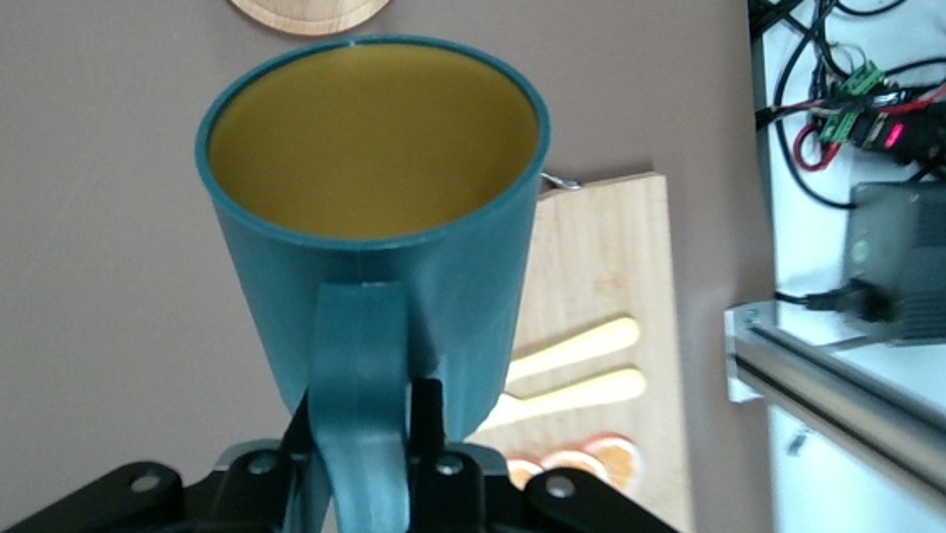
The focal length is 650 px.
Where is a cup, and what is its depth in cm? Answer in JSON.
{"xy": [372, 163], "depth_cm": 20.2}
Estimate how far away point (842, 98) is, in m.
0.490
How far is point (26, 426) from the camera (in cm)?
43.9
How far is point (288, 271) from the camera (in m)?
0.133
